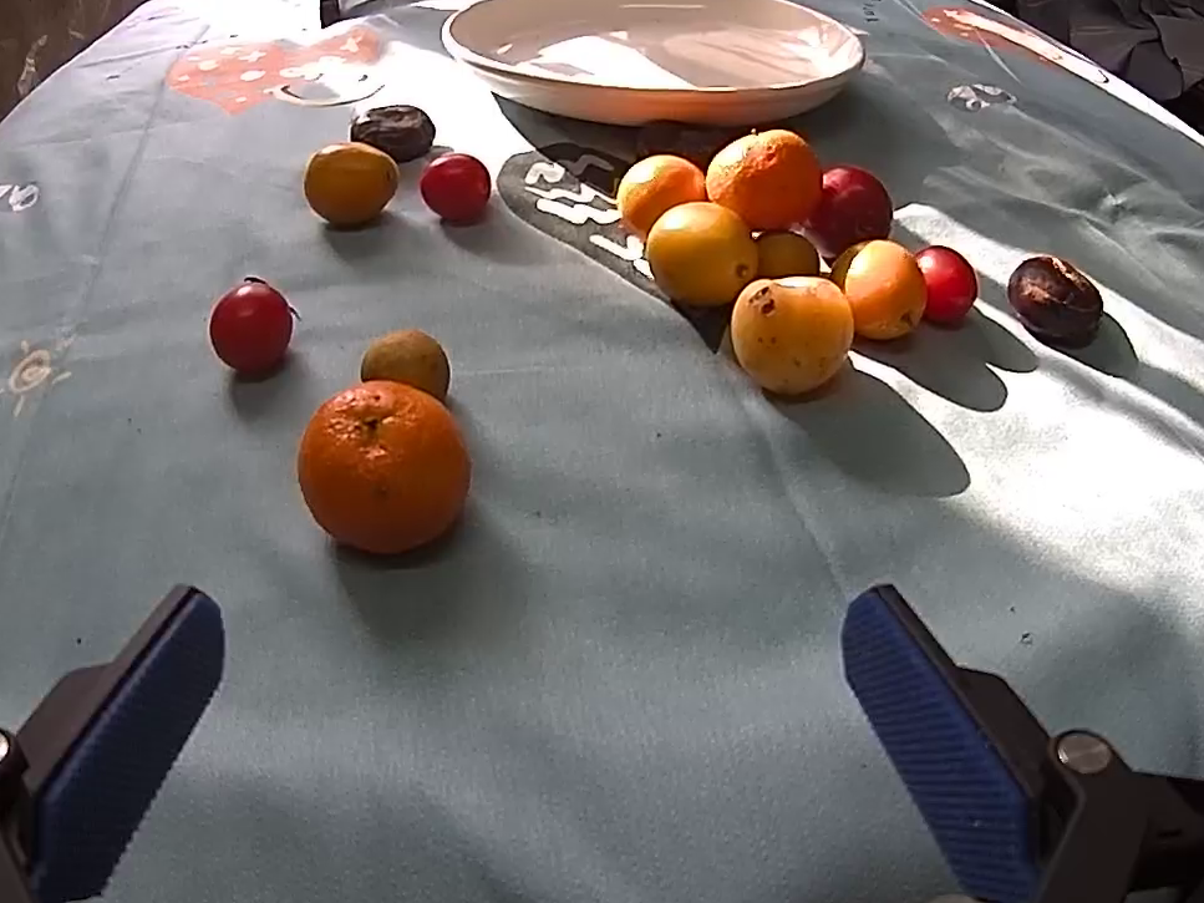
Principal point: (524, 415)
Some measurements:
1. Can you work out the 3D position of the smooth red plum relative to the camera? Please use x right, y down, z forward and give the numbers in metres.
(-0.094, -0.016, 0.249)
